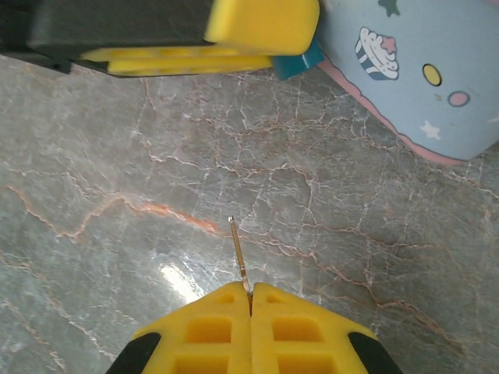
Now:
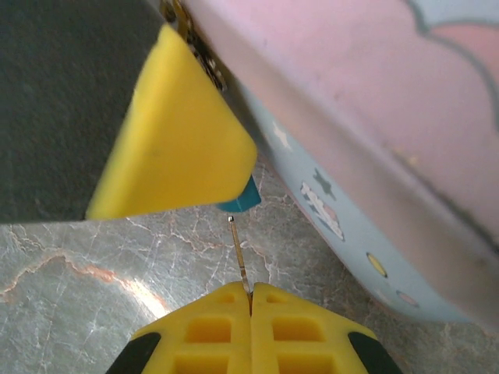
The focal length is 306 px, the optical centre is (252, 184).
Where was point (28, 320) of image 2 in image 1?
[97, 255]
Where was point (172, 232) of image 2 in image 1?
[218, 164]
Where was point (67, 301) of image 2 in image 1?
[129, 236]
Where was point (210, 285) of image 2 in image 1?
[256, 206]
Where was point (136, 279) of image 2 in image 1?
[188, 209]
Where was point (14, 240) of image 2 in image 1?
[79, 191]
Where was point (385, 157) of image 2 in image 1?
out of view
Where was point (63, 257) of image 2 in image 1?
[122, 199]
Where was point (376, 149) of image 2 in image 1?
out of view
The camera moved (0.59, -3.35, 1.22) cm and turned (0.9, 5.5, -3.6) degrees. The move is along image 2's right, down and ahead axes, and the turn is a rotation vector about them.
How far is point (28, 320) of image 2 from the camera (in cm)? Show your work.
Match in image 1: (97, 255)
Lens distortion: small
Corrected for the turn = (97, 255) rotated by (-0.9, -5.5, 3.6) degrees = (53, 253)
Parallax in y = 253 - 320 = -67 px
Pixels from centre = 253 - 184 = 69 px
Depth = (focal length * move down - pixels from centre * move ahead) / parallax = (306 * (-3.35) - 69 * 1.22) / (-67) = (-1025.1 - 84.18) / (-67) = -1109.28 / (-67) = 16.6 cm
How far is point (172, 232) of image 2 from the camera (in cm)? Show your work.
Match in image 1: (218, 164)
Lens distortion: small
Corrected for the turn = (218, 164) rotated by (-0.9, -5.5, 3.6) degrees = (189, 165)
Parallax in y = 165 - 232 = -67 px
Pixels from centre = 165 - 184 = -19 px
Depth = (focal length * move down - pixels from centre * move ahead) / parallax = (306 * (-3.35) - (-19) * 1.22) / (-67) = (-1025.1 - (-23.18)) / (-67) = -1001.92 / (-67) = 15.0 cm
